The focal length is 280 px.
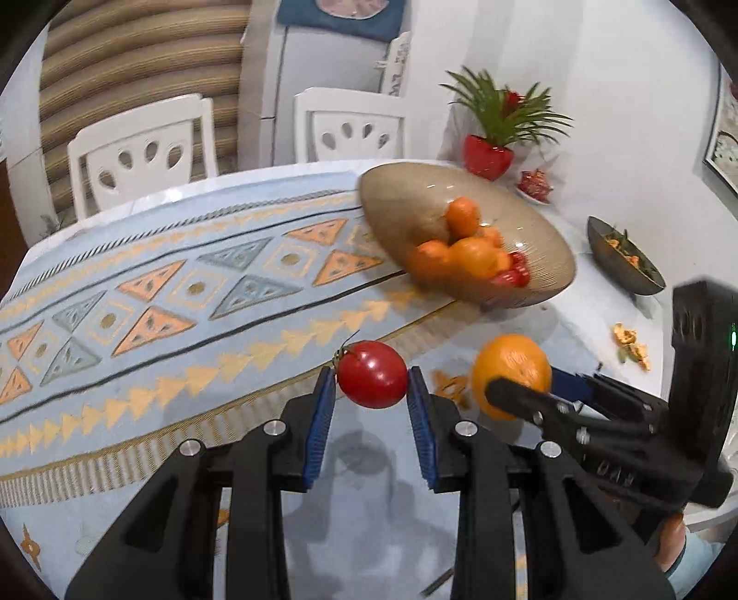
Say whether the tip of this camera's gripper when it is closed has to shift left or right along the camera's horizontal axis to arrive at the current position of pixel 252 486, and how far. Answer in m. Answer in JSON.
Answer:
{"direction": "left", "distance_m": 0.027}

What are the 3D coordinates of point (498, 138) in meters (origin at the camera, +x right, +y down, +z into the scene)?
(0.357, -0.461, 0.633)

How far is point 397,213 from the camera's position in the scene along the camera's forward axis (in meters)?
0.37

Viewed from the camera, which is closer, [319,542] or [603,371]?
[319,542]

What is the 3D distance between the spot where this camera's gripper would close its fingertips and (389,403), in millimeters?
17

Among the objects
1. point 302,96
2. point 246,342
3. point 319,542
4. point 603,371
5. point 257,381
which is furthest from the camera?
point 302,96

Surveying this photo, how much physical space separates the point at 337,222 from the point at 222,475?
320 millimetres

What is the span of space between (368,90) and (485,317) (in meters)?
1.21

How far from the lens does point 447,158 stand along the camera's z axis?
2.624ft

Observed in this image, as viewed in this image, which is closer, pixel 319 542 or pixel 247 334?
pixel 319 542

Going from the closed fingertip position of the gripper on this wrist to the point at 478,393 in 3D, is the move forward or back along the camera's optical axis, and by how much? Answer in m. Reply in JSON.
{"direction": "forward", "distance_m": 0.038}

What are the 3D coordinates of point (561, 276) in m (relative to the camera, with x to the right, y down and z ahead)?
(0.214, -0.032, 0.264)

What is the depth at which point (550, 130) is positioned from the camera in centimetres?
60.2

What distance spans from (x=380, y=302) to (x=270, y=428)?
7.91 inches

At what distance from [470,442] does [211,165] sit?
0.71 m

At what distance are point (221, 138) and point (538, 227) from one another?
170.5 centimetres

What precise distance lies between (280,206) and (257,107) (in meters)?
0.92

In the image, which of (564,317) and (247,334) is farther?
(564,317)

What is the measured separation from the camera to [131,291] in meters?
0.21

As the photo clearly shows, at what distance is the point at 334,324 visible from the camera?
240 millimetres

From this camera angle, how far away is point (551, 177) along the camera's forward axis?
0.67 meters

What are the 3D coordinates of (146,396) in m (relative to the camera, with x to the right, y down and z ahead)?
(-0.164, 0.067, 0.154)

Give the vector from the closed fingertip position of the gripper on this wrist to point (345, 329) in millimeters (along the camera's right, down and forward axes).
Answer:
(-20, -14, 108)

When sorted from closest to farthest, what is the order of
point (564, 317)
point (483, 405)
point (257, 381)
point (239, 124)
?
point (483, 405), point (257, 381), point (564, 317), point (239, 124)

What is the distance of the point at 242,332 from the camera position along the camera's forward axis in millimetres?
215

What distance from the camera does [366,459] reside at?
16.4 centimetres

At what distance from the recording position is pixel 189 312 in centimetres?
21.6
